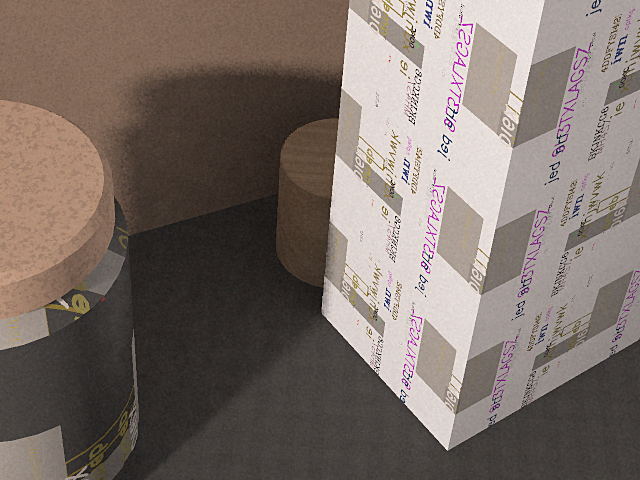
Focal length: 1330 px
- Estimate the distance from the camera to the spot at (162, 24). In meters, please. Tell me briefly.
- Around 0.399 metres.
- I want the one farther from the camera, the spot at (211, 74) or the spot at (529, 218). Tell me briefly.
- the spot at (211, 74)
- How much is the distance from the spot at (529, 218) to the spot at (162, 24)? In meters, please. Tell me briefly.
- Looks like 0.132 metres.
